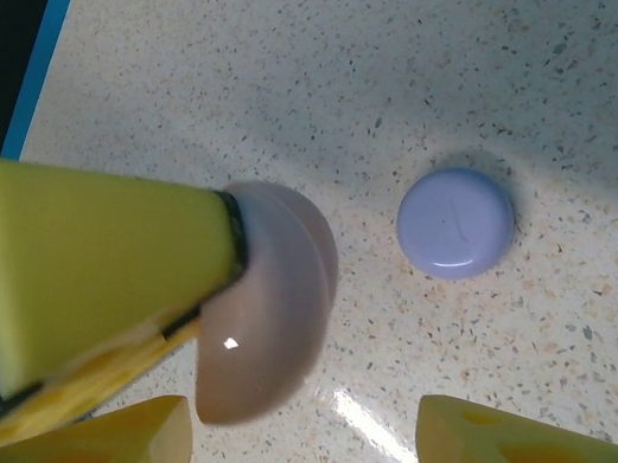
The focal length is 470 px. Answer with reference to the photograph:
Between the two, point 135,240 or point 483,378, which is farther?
point 483,378

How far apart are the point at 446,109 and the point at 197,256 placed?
18.5cm

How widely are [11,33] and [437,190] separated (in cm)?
53.4

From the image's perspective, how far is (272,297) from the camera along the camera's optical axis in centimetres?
7.8

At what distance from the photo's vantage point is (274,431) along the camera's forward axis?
0.854 ft

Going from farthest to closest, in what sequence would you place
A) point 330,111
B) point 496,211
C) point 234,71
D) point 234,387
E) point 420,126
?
1. point 234,71
2. point 330,111
3. point 420,126
4. point 496,211
5. point 234,387

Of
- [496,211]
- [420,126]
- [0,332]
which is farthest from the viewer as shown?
[420,126]

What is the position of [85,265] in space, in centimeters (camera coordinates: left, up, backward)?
(3.2, -0.5, -6.4)

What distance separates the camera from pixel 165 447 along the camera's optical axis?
76 mm

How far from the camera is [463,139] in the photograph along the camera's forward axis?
0.22 meters

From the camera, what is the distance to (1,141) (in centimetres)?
55.0

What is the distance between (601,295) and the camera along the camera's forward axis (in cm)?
18.0

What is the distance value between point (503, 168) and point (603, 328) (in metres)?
0.08

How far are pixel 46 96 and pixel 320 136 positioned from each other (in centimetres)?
35.5

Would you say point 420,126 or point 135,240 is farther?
point 420,126

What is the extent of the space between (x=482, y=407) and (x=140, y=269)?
0.06 metres

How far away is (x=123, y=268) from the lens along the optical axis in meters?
0.07

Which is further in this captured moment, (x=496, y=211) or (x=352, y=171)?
(x=352, y=171)

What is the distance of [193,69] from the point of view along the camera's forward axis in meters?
0.34

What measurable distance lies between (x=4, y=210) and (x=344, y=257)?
0.20 meters

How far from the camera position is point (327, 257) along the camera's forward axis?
0.303ft

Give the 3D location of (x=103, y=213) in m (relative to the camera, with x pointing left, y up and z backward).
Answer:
(0.030, 0.003, -0.067)

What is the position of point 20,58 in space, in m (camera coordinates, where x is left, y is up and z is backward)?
(0.332, 0.199, -0.526)
